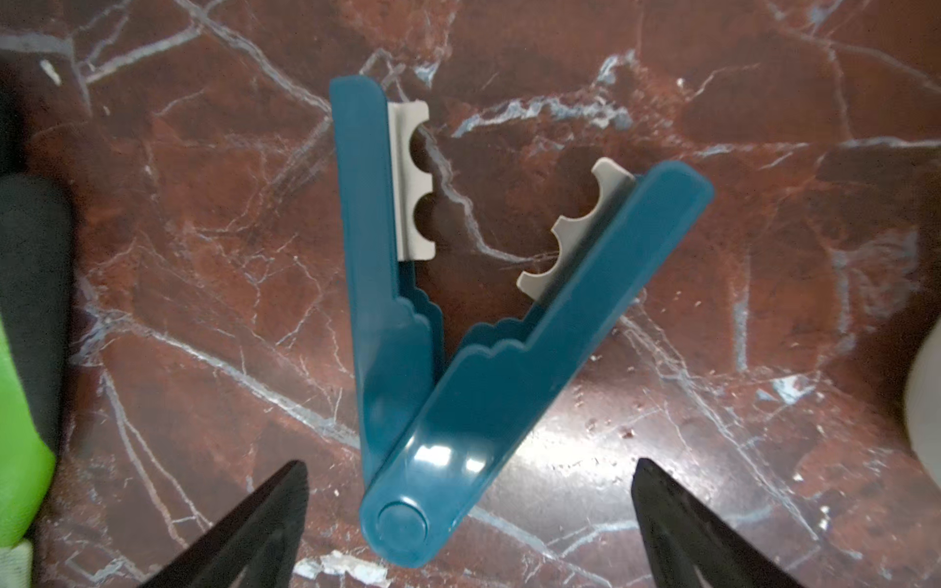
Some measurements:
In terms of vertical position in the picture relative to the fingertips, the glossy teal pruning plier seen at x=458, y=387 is further up.
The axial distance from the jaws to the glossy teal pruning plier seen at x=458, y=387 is 11 mm.
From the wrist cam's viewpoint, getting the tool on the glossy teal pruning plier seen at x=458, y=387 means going up.
